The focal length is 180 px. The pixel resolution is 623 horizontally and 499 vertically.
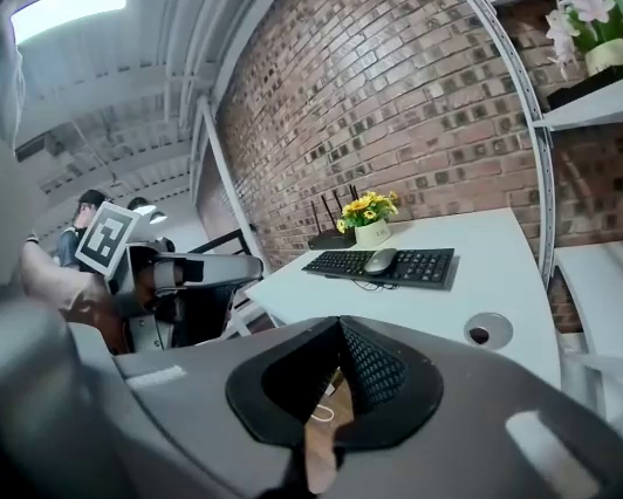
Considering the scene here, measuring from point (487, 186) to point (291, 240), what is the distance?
1.36 metres

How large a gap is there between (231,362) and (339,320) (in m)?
0.06

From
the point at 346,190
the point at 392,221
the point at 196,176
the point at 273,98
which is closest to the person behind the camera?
the point at 392,221

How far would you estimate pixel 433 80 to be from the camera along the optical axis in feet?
1.12

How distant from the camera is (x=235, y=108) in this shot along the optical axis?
1316 millimetres

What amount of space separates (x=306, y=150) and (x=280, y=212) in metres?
0.62

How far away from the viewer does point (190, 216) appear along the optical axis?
14.546 feet

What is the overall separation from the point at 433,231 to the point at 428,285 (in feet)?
1.01

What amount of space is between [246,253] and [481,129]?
2.17 metres

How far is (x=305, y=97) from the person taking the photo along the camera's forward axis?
2.482 ft

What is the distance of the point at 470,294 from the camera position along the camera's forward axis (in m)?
0.22

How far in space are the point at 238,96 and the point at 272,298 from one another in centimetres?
170.6

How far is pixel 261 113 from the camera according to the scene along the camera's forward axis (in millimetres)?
1074

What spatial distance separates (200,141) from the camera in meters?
2.41

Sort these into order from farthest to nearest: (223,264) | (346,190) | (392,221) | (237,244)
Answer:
(237,244) > (346,190) > (392,221) > (223,264)

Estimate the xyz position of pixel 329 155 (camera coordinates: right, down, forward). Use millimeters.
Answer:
(83, -481, 826)

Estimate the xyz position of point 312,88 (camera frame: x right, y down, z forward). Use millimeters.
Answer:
(-26, -815, 697)

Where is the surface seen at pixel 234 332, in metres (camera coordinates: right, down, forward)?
(-0.804, 0.857, 1.753)

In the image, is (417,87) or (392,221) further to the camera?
(392,221)

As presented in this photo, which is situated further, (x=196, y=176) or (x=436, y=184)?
(x=196, y=176)

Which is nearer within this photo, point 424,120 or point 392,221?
point 424,120

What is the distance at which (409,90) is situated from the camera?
418mm

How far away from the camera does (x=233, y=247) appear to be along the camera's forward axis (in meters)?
2.09
